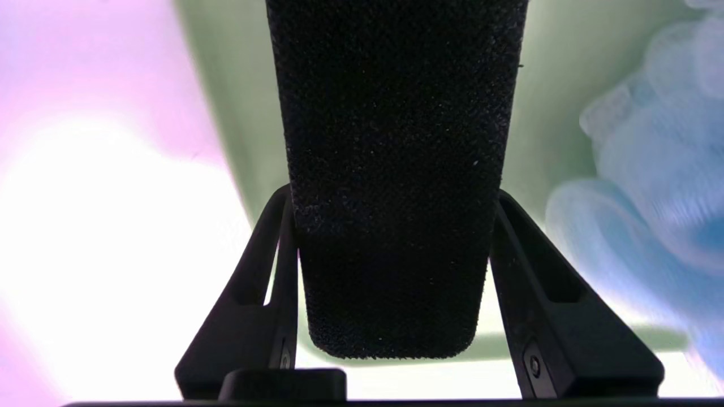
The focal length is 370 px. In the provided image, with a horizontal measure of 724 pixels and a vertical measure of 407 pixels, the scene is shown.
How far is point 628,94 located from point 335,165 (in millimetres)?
94

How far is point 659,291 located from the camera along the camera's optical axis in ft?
0.335

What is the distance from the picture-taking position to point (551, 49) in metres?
0.128

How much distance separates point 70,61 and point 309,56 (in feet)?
0.402

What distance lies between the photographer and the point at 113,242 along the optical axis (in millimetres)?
183

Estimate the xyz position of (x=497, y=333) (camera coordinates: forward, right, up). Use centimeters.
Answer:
(19.0, 7.1, -6.6)

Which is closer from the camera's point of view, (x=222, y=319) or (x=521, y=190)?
(x=222, y=319)

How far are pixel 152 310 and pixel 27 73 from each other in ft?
0.416

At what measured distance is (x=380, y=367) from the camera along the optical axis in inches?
8.28

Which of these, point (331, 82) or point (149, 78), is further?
point (149, 78)

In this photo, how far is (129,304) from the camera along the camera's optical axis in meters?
0.202

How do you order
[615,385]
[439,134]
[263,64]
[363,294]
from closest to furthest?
1. [615,385]
2. [439,134]
3. [363,294]
4. [263,64]

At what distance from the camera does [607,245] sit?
0.361 feet

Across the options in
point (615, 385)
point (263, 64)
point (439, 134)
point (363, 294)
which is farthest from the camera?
point (263, 64)

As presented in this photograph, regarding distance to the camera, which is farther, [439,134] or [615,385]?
[439,134]

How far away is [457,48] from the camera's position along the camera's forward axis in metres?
0.079

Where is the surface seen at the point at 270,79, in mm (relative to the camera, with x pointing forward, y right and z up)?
(140, -35, 48)

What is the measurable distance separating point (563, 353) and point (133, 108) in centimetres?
17.1

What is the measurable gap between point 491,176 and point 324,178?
0.043 meters

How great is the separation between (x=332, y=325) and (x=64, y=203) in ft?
0.497

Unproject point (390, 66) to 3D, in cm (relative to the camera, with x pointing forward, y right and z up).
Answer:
(8.2, 0.7, 3.1)

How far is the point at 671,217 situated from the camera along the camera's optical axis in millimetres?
94

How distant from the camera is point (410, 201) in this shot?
3.80 inches
